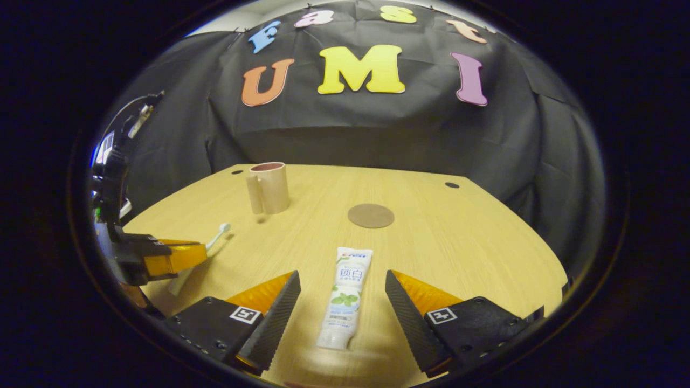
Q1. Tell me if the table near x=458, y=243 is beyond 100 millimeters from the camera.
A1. Yes

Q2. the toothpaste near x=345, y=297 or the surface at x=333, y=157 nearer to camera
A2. toothpaste near x=345, y=297

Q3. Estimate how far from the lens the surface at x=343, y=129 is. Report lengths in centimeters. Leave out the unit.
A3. 61.2

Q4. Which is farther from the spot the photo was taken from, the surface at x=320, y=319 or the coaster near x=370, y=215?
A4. coaster near x=370, y=215

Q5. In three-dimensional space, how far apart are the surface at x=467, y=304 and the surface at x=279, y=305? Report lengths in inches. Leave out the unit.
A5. 4.6

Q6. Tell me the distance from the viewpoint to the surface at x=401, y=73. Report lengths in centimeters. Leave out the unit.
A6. 44.9

